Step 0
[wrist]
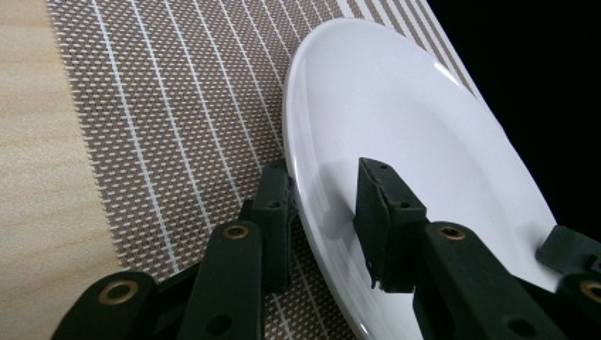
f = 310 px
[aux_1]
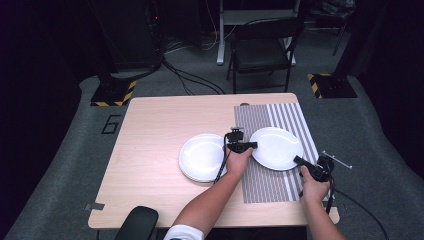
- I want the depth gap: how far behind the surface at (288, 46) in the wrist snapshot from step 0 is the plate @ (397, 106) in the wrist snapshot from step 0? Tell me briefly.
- Something like 1 inch.
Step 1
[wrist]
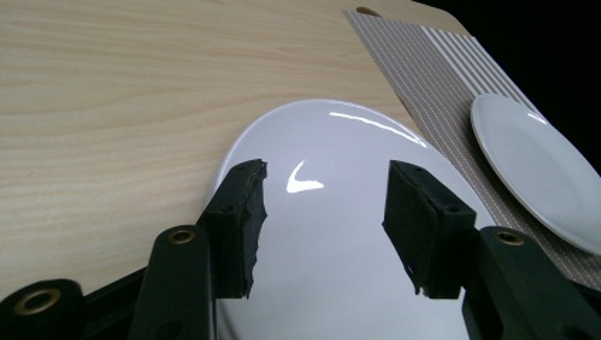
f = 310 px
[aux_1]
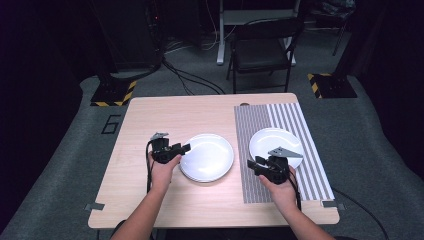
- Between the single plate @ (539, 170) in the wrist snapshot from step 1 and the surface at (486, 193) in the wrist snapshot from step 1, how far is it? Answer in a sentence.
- They're about 5 inches apart.
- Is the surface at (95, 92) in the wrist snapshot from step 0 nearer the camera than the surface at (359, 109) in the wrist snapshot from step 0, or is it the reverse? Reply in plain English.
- Going with the surface at (95, 92) in the wrist snapshot from step 0.
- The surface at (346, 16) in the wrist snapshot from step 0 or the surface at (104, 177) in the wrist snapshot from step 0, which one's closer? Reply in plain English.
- Looks like the surface at (104, 177) in the wrist snapshot from step 0.
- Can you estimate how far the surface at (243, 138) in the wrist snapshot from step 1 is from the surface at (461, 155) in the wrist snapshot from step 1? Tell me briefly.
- ~9 inches
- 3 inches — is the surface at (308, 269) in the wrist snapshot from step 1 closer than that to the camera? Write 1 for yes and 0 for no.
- 0
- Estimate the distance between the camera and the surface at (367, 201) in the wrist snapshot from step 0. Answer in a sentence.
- The surface at (367, 201) in the wrist snapshot from step 0 sits about 3 inches away.
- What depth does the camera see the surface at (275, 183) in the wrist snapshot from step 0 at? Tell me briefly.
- About 3 inches.
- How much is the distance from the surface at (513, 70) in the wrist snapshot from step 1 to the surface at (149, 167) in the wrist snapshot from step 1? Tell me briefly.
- 23 inches
